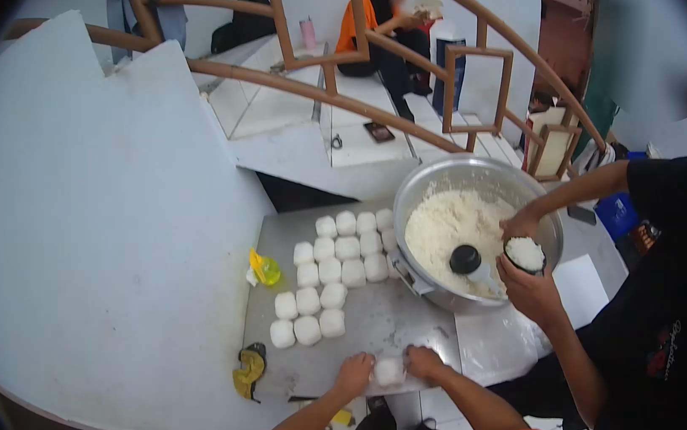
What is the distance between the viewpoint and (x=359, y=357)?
0.59m

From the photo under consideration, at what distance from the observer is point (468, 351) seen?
0.59m

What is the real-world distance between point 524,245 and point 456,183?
43.5 centimetres

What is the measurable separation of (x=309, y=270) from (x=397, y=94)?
106.7 cm

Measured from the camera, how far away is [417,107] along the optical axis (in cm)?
140.0

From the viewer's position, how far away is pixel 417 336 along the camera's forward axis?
670 mm

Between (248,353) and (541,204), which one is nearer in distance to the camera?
(541,204)

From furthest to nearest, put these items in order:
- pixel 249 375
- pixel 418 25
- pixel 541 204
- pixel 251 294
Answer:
pixel 418 25, pixel 251 294, pixel 249 375, pixel 541 204

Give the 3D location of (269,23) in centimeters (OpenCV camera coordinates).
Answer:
(-35.9, -89.6, 93.0)

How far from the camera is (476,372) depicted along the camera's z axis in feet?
1.82

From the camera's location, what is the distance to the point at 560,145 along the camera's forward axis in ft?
2.85

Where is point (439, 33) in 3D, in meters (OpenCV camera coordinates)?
(0.606, -1.196, 1.301)

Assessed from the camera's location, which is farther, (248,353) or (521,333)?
(248,353)

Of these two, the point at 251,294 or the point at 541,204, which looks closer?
the point at 541,204

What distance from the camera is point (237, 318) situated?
0.74 m

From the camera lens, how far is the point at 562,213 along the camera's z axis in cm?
80.1

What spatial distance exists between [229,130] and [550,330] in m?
1.01

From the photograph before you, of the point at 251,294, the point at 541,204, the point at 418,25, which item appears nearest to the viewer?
the point at 541,204

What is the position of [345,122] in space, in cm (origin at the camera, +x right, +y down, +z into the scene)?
(0.8, -40.9, 109.5)

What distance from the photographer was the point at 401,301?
0.75 meters

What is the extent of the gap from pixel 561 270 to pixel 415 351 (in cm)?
71.1

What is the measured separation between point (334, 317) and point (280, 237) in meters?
0.39

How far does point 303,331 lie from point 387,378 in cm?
27.3
